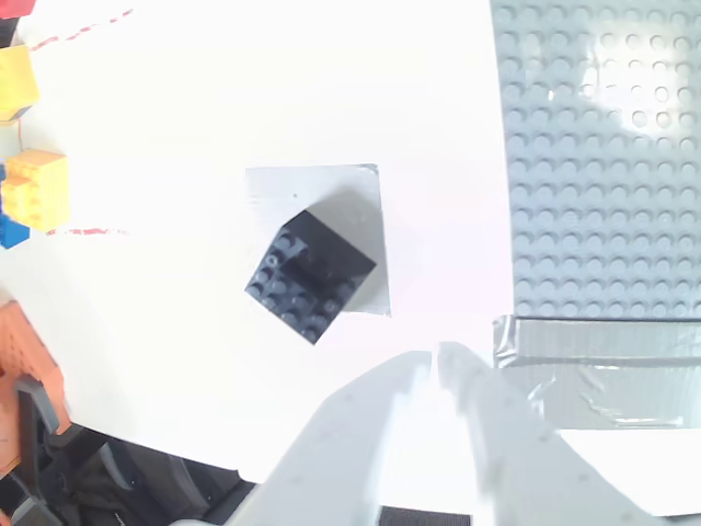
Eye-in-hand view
> Estimate how far from the lens pixel (252,172) is. (in metres) Use a full sentence.
The distance between the lens and pixel (252,172) is 0.215 m.
> How much further from the lens than pixel (276,136) is pixel (124,498) (metres)? Use a full sentence.
The additional distance from the camera to pixel (124,498), beyond pixel (276,136), is 0.249 m.
> Find the distance between pixel (678,214) and the camera. (in metres) Use a full sentence.
The camera sees pixel (678,214) at a depth of 0.172 m.
> Say whether pixel (93,369) is located less than 0.6 m from the camera that shot this.
yep
> Say the depth of pixel (131,138). (in metres) Use a full sentence.
Pixel (131,138) sits 0.228 m from the camera.
